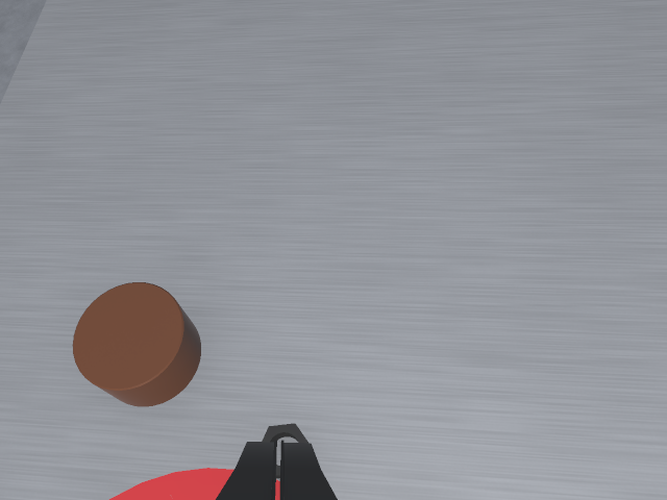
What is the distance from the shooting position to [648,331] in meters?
0.205

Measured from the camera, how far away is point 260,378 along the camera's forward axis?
7.90 inches

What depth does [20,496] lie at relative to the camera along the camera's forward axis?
0.600 feet

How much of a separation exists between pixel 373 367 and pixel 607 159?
138 millimetres

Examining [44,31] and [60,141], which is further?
[44,31]

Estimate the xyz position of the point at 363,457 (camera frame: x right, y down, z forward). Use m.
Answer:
(0.010, 0.072, 0.186)

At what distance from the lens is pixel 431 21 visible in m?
0.290

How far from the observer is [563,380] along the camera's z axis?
0.648 ft

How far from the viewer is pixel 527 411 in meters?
0.193

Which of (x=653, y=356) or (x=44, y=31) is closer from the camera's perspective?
(x=653, y=356)

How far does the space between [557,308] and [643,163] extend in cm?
8.2

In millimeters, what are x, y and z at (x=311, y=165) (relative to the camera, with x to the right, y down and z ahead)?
(-11, -39, 248)

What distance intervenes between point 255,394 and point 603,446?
0.393 ft

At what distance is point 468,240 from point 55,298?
175mm

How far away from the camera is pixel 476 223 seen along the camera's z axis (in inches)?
9.04

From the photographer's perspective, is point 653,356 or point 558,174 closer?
point 653,356

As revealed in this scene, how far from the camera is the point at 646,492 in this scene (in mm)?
180
